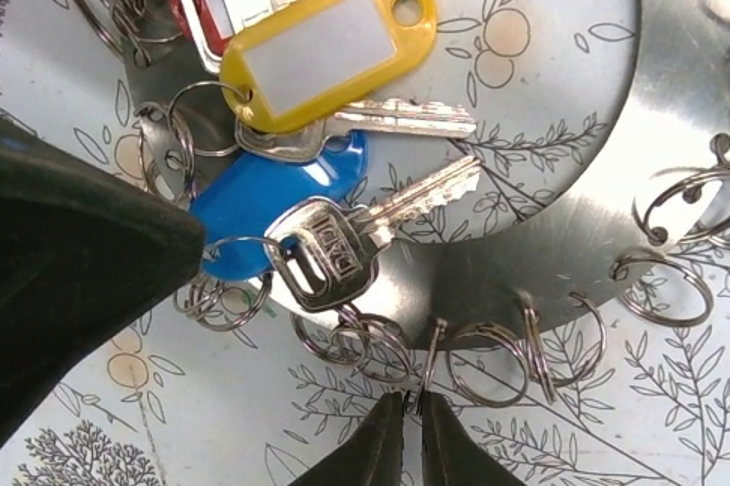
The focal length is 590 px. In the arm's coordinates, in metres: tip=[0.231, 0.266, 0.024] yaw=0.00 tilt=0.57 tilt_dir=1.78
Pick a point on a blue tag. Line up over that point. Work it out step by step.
Blue tag: pixel (257, 189)
Going straight down, the gripper lands at: (414, 398)
Offset right in the picture ≈ -0.034 m
Offset up in the picture ≈ 0.053 m
Picture right, in the arm's axes = (cos(yaw), sin(yaw)) = (cos(0.00), sin(0.00)) = (1.000, 0.000)
Picture up, in the arm's axes = (-sin(yaw), cos(yaw)) = (0.000, 1.000)
Move = offset right * picture right + offset up * picture up = -0.034 * (1.000, 0.000) + 0.053 * (0.000, 1.000) = (-0.034, 0.053) m
New position = tip + move = (0.231, 0.266) + (-0.034, 0.053) = (0.197, 0.319) m
Distance to move = sqrt((-0.034)^2 + 0.053^2) = 0.063 m
Already lined up (within 0.02 m)? 0.063 >= 0.02, so no
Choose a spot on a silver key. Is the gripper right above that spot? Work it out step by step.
Silver key: pixel (394, 114)
Going straight down, the gripper lands at: (414, 398)
Offset right in the picture ≈ -0.005 m
Offset up in the picture ≈ 0.069 m
Picture right, in the arm's axes = (cos(yaw), sin(yaw)) = (cos(0.00), sin(0.00)) = (1.000, 0.000)
Picture up, in the arm's axes = (-sin(yaw), cos(yaw)) = (0.000, 1.000)
Move = offset right * picture right + offset up * picture up = -0.005 * (1.000, 0.000) + 0.069 * (0.000, 1.000) = (-0.005, 0.069) m
New position = tip + move = (0.231, 0.266) + (-0.005, 0.069) = (0.226, 0.335) m
Distance to move = sqrt((-0.005)^2 + 0.069^2) = 0.069 m
Lined up (within 0.02 m)? 0.069 >= 0.02, so no
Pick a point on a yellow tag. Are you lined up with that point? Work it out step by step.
Yellow tag: pixel (314, 57)
Going straight down, the gripper lands at: (414, 398)
Offset right in the picture ≈ -0.020 m
Offset up in the picture ≈ 0.081 m
Picture right, in the arm's axes = (cos(yaw), sin(yaw)) = (cos(0.00), sin(0.00)) = (1.000, 0.000)
Picture up, in the arm's axes = (-sin(yaw), cos(yaw)) = (0.000, 1.000)
Move = offset right * picture right + offset up * picture up = -0.020 * (1.000, 0.000) + 0.081 * (0.000, 1.000) = (-0.020, 0.081) m
New position = tip + move = (0.231, 0.266) + (-0.020, 0.081) = (0.211, 0.347) m
Distance to move = sqrt((-0.020)^2 + 0.081^2) = 0.083 m
Lined up (within 0.02 m)? 0.083 >= 0.02, so no
